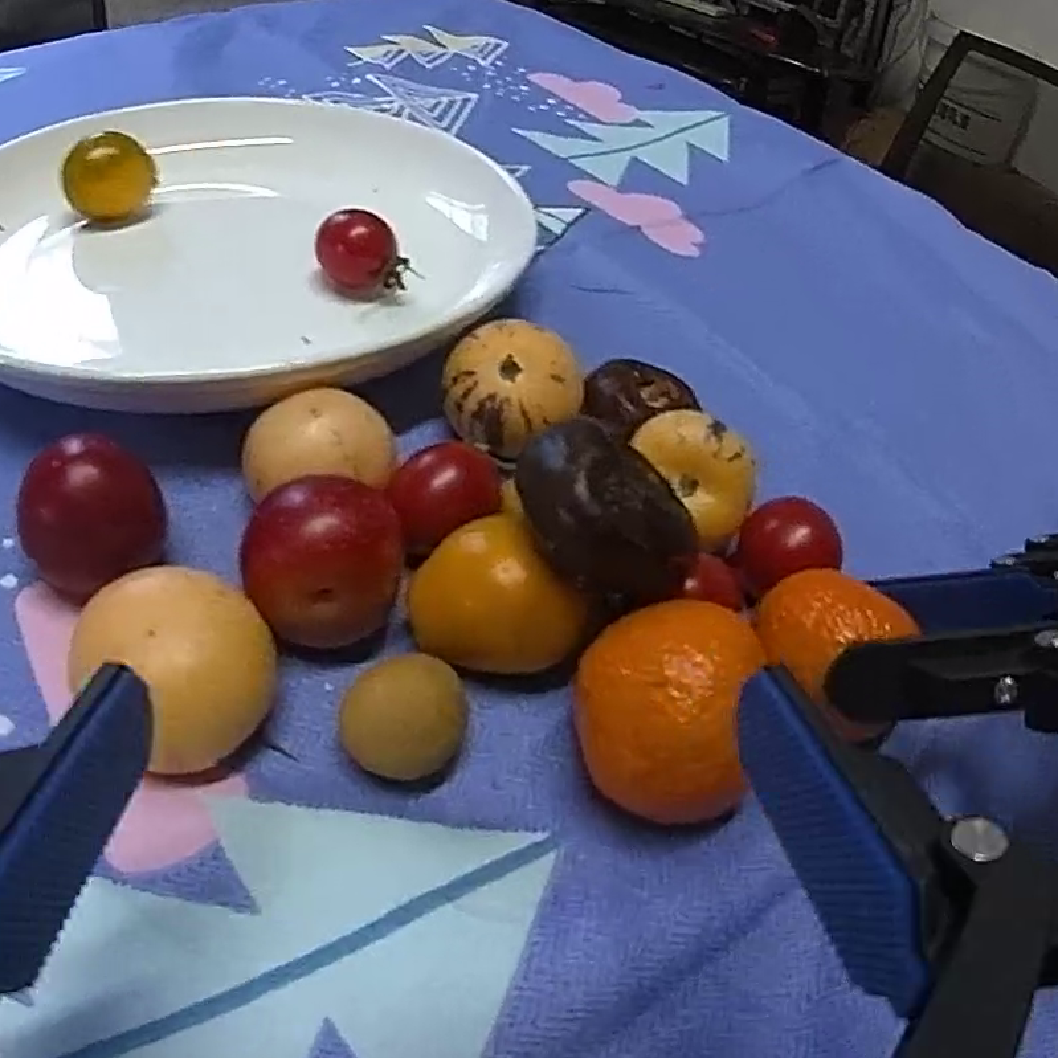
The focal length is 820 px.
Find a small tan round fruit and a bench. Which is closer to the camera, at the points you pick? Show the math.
Small tan round fruit: pixel (405, 715), depth ≈ 15.7 cm
Bench: pixel (906, 428), depth ≈ 28.2 cm
Compare the depths: 15.7 < 28.2
Closer: small tan round fruit
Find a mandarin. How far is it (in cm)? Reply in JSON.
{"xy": [661, 713], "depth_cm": 14.3}
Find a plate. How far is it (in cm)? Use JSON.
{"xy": [231, 382], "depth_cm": 21.0}
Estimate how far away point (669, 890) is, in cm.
14.3
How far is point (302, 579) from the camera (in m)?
0.17
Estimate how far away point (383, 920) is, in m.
0.14
